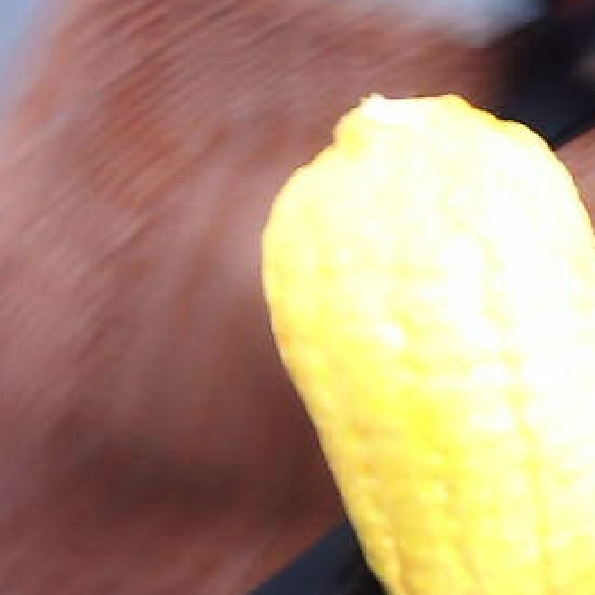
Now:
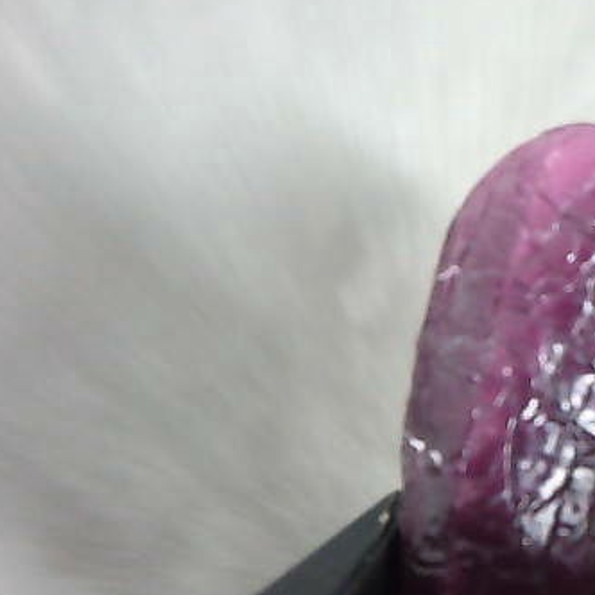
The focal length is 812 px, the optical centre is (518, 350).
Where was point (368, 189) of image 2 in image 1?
out of view
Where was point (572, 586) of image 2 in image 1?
moved
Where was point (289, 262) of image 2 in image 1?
out of view
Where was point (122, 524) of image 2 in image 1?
out of view
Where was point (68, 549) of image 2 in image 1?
out of view
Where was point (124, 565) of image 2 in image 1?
out of view
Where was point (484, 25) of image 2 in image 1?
out of view
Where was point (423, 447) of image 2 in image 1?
moved
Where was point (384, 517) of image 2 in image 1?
on the gripper
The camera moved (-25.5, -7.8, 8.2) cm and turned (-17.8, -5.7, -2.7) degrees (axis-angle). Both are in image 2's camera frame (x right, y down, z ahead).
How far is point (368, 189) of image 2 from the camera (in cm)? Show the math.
In image 1: out of view, so can't triangulate
Depth by eye ≈ 29.3 cm
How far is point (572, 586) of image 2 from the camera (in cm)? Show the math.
In image 1: it moved, so can't triangulate
Depth by eye ≈ 9.8 cm
